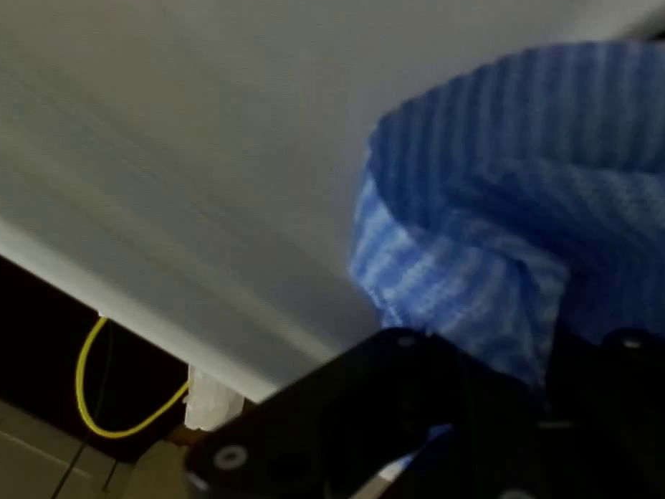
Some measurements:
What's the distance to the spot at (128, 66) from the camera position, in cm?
roughly 13.6 centimetres

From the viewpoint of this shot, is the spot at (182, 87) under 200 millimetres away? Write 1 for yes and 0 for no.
1

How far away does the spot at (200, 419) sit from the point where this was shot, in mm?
roughly 443 millimetres

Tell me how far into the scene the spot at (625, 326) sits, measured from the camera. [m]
roughly 0.129 metres

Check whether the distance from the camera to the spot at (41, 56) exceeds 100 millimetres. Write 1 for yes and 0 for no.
1

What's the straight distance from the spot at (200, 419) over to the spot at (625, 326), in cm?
roughly 38.3 centimetres

